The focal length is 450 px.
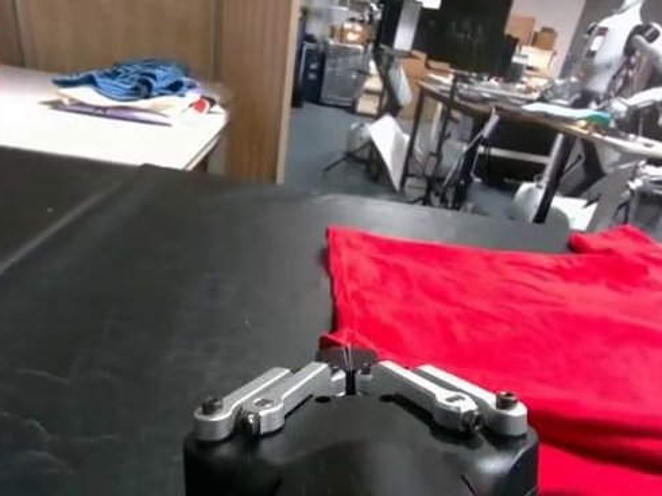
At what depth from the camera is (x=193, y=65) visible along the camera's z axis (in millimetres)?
1237

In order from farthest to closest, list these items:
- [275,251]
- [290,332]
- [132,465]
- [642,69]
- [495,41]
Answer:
1. [642,69]
2. [495,41]
3. [275,251]
4. [290,332]
5. [132,465]

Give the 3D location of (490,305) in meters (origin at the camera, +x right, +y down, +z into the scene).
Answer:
(0.134, 0.048, 0.374)

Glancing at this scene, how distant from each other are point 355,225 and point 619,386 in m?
0.281

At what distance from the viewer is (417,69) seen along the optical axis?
3.628 m

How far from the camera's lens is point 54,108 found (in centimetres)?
75.4

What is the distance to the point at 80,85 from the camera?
75.8cm

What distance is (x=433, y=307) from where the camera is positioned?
0.356 m

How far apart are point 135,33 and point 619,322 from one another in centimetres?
127.9

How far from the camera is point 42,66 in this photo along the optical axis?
1.156m

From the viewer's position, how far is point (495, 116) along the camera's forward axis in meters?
2.049

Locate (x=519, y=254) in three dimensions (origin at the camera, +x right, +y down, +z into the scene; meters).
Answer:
(0.202, 0.006, 0.474)

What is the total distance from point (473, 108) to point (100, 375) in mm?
2188

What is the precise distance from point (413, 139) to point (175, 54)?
2.207 m

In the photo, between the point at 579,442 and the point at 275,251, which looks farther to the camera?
the point at 275,251

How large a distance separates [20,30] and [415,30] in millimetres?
2133

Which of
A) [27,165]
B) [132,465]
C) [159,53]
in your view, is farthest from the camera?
[159,53]

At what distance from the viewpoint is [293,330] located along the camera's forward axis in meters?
0.308

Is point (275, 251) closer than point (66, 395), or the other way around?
point (66, 395)

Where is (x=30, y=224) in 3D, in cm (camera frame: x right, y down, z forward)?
(-26.1, -2.0, 38.0)

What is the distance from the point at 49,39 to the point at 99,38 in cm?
12.1

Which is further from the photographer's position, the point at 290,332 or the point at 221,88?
the point at 221,88

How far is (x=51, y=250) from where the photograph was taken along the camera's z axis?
1.140 feet
